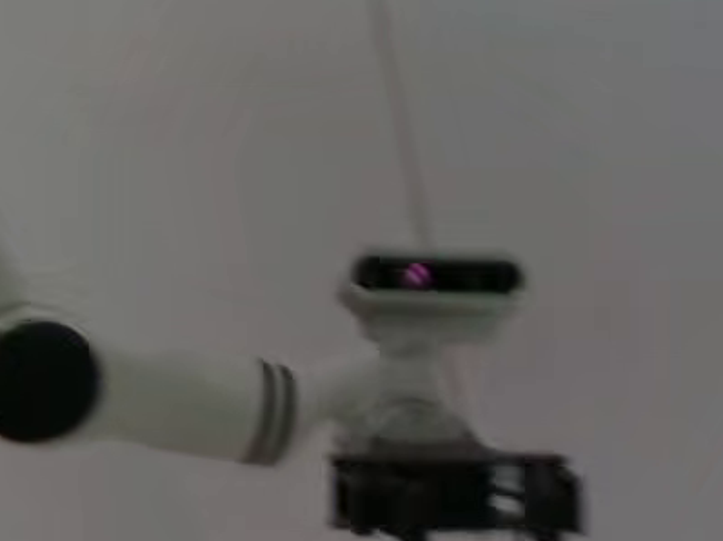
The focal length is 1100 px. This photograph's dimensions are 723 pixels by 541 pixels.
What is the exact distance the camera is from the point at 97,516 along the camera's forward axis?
2.929ft

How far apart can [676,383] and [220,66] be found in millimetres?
469

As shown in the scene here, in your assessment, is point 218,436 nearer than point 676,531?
Yes

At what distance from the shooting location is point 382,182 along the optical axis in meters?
0.910

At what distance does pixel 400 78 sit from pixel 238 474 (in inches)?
13.68

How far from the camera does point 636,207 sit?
0.930 metres

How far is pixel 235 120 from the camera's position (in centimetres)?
89.7

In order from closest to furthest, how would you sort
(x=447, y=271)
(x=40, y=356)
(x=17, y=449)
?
(x=40, y=356) → (x=447, y=271) → (x=17, y=449)

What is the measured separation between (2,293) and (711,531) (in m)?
0.674

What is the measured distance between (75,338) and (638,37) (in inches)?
23.64

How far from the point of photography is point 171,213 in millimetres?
897

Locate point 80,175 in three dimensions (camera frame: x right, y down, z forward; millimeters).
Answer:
(-220, -76, 889)

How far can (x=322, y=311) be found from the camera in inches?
35.86

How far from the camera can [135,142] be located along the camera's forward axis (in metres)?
0.891

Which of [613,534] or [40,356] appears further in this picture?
[613,534]

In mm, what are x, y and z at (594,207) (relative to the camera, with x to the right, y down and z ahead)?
(200, -54, 928)

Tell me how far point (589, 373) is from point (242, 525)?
0.314 meters

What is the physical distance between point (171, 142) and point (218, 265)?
0.346 ft

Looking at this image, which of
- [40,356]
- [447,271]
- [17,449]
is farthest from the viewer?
[17,449]

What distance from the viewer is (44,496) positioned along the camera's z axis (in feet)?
2.914

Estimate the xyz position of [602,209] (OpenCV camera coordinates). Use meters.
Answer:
(0.206, -0.052, 0.928)

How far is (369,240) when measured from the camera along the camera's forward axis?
912 millimetres

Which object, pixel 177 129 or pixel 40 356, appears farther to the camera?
pixel 177 129
